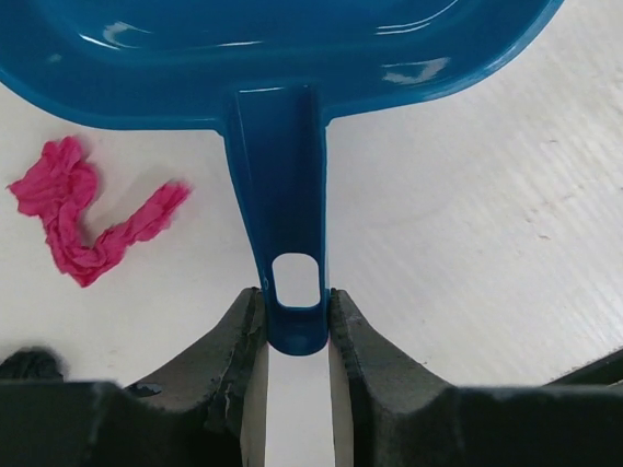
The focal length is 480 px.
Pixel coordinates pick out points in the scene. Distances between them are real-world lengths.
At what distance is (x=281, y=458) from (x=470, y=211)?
0.185 meters

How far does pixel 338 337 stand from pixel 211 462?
51 millimetres

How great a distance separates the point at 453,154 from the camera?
203 millimetres

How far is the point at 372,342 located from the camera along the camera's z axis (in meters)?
0.098

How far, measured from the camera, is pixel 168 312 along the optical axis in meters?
0.258

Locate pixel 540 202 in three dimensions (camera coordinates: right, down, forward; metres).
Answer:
(0.098, -0.013, 0.204)

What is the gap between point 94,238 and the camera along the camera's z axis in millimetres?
249

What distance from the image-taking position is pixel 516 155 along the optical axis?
0.199m

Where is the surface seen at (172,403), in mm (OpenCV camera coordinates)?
(-19, 23, 63)

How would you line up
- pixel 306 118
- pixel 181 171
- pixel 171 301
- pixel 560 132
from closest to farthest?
pixel 306 118 < pixel 560 132 < pixel 181 171 < pixel 171 301

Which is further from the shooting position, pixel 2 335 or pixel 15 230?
pixel 2 335

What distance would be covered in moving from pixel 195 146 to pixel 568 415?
209 millimetres

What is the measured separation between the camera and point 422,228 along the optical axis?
217 millimetres

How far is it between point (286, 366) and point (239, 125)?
7.03 inches

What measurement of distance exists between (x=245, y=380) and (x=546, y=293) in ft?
0.581

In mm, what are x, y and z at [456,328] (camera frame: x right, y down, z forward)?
(71, 47, 232)

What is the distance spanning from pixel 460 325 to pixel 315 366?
7.8cm

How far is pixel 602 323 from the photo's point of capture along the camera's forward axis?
218 millimetres

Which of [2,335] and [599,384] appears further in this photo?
[2,335]

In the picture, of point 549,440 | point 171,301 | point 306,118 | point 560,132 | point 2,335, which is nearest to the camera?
point 549,440

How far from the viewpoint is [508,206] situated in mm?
207

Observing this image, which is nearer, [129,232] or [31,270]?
[129,232]

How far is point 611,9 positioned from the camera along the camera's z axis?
0.174 metres
